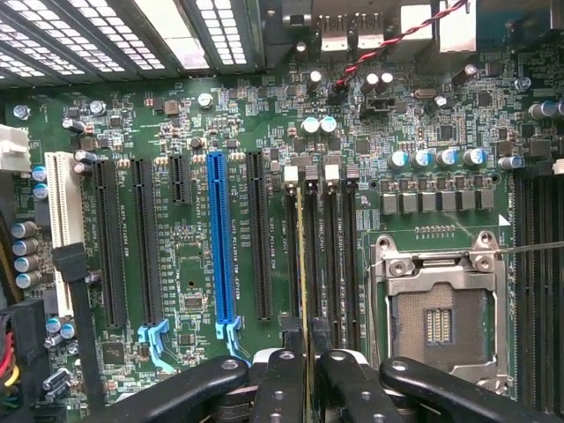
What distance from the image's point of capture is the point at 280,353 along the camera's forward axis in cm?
11.2

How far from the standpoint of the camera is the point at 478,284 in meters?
0.184

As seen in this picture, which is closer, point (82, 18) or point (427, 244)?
point (82, 18)

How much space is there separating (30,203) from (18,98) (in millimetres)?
57

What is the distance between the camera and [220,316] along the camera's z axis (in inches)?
7.15

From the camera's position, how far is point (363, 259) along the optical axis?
0.189 metres

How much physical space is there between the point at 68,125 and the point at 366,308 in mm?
184

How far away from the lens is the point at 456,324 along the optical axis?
18.8 cm

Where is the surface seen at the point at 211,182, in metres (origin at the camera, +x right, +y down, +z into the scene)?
(-0.036, -0.017, 0.180)

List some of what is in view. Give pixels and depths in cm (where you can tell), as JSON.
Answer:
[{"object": "green circuit board", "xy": [189, 256], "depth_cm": 19.0}, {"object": "ram", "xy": [302, 266]}, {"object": "open processor socket", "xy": [441, 322], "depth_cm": 18.9}]

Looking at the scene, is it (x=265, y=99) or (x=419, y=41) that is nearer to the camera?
(x=419, y=41)

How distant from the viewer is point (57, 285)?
0.580ft

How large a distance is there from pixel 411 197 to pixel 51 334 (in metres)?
0.208

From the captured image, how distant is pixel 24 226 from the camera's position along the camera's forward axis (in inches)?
7.21

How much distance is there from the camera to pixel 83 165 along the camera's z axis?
0.585ft

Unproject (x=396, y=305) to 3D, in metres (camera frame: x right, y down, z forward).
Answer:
(0.062, 0.049, 0.187)

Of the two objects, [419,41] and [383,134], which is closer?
[419,41]
